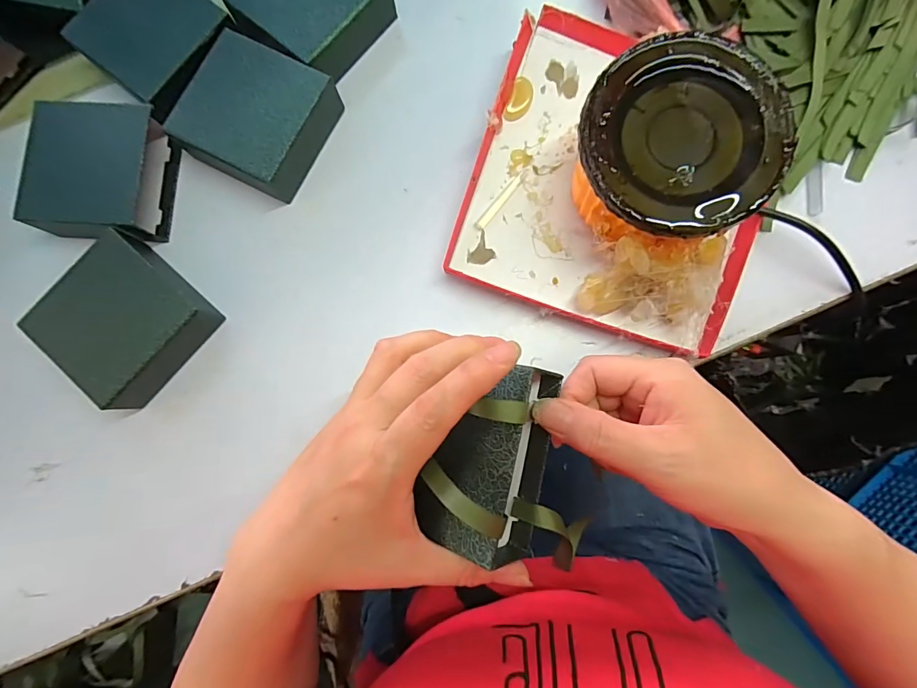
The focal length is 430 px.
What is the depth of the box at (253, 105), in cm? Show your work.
Edge pixels: (192, 77), (322, 148)
Physical size ≈ 11.2 cm
Size in the image = √((322 − 192)² + (148 − 77)²) = 148 px
Depth = focal length × physical size ÷ size in the image = 430 × 11.2 ÷ 148 = 32.5 cm
